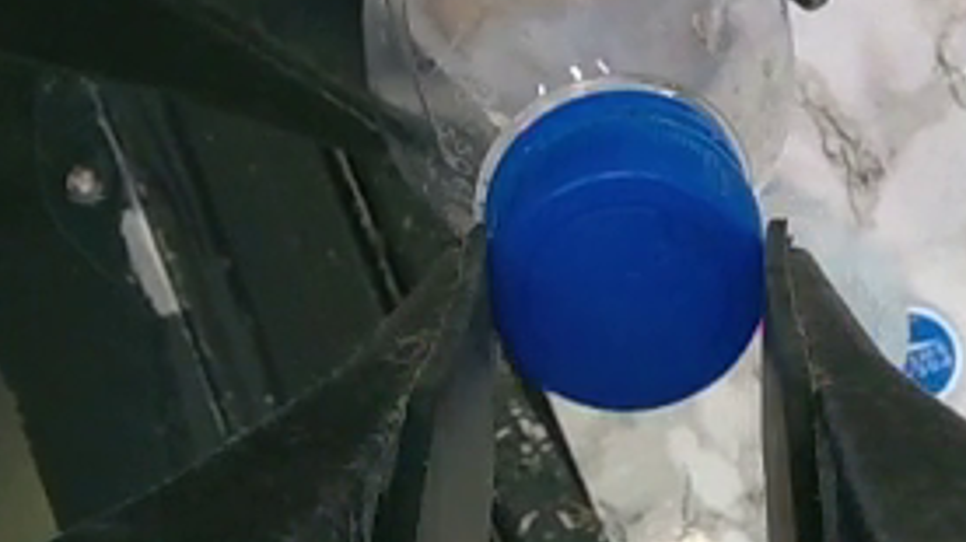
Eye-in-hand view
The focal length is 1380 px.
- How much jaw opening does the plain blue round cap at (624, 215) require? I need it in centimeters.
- Probably around 2.8 centimeters.
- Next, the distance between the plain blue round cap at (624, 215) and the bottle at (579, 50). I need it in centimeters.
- That's roughly 4.3 centimeters.
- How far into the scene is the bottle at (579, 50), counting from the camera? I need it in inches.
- Around 7.0 inches.
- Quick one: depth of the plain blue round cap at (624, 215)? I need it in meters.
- Maybe 0.139 meters.
